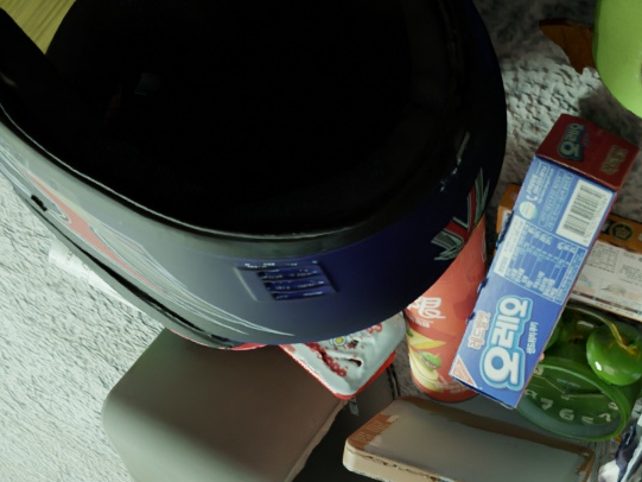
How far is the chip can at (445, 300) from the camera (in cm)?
81.3
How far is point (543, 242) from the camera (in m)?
0.680
